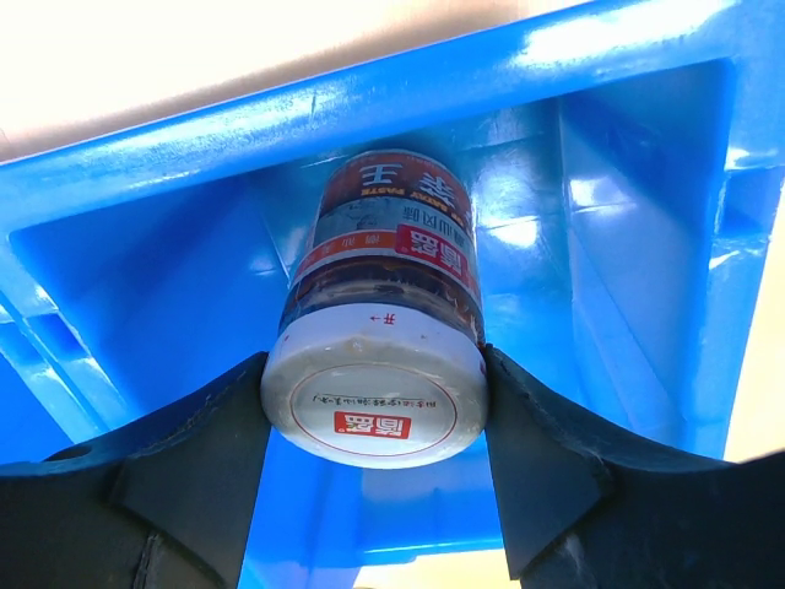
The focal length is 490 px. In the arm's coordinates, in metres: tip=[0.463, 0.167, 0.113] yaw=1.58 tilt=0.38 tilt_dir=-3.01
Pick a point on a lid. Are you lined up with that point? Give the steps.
Lid: at (372, 385)
Spot straight below the gripper: (378, 360)
Error right in the picture ≈ 0.002 m
Error up in the picture ≈ 0.016 m, ignoring height (the point only appears below the landing spot because of the viewpoint)
Picture right, in the arm's axes = (cos(yaw), sin(yaw)) = (cos(1.58), sin(1.58)) = (-0.009, 1.000)
Picture up, in the arm's axes = (-sin(yaw), cos(yaw)) = (-1.000, -0.009)
Move = error right × picture right + error up × picture up = 0.002 × (-0.009, 1.000) + 0.016 × (-1.000, -0.009) = (-0.016, 0.002) m
New position = tip + move = (0.463, 0.167) + (-0.016, 0.002) = (0.447, 0.169) m
Distance to move = √((-0.016)² + 0.002²) = 0.016 m
Lined up (within 0.02 m)? 0.016 < 0.02, so yes
